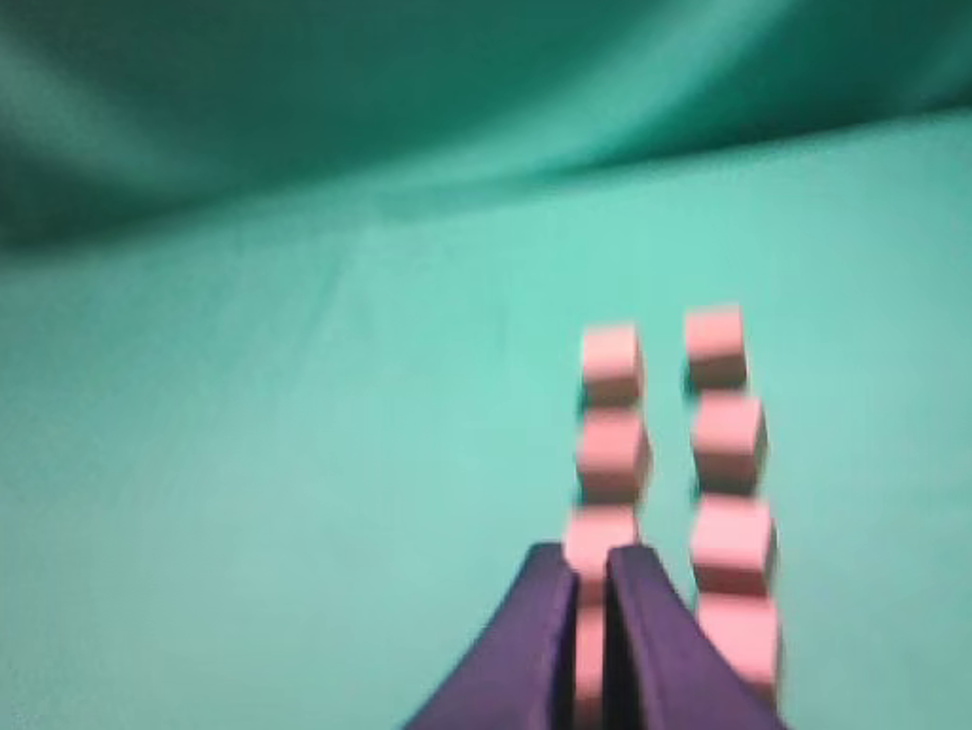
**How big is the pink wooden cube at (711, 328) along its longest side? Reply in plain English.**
Maybe 4.4 centimeters.

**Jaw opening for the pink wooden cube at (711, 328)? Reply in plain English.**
About 2.9 centimeters, judging by the image.

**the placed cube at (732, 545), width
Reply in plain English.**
Somewhere near 3.5 centimeters.

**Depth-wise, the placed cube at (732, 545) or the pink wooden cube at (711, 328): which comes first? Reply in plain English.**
Closer: the placed cube

